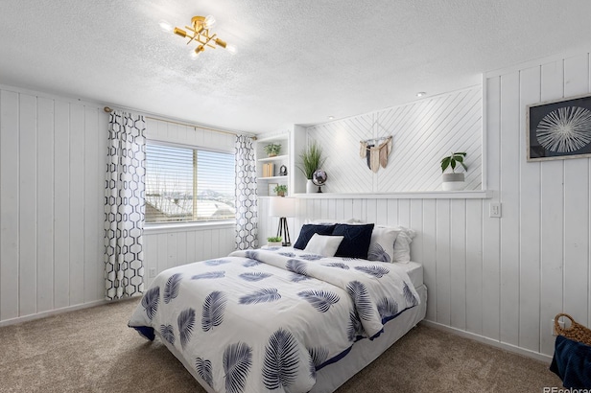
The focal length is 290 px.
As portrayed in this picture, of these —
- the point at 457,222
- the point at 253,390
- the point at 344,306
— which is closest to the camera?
the point at 253,390

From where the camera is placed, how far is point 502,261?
96.9 inches

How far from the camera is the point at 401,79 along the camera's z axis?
8.70 ft

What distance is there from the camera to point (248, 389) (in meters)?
1.40

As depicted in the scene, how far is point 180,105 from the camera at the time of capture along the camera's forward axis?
344cm

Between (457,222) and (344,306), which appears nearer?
(344,306)

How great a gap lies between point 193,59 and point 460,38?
198 centimetres

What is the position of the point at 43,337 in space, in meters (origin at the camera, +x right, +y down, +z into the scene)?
(-2.23, 1.25, 2.60)

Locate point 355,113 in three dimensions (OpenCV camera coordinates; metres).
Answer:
(0.77, -1.06, 3.70)

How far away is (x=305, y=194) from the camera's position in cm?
417

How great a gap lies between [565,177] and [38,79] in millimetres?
4547

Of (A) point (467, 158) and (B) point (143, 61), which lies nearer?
(B) point (143, 61)

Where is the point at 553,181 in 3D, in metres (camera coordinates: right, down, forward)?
(1.99, -0.11, 2.22)

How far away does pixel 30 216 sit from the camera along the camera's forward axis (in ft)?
9.76

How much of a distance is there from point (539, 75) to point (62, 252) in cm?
480

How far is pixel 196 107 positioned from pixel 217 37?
5.44 ft

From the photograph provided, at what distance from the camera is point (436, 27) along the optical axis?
1860mm

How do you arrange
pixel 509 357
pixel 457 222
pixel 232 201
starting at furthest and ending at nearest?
pixel 232 201
pixel 457 222
pixel 509 357

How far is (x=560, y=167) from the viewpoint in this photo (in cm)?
220

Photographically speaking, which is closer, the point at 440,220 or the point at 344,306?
the point at 344,306

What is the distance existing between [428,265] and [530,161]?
1.28 metres

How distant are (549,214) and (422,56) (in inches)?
62.1

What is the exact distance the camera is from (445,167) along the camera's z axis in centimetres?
282
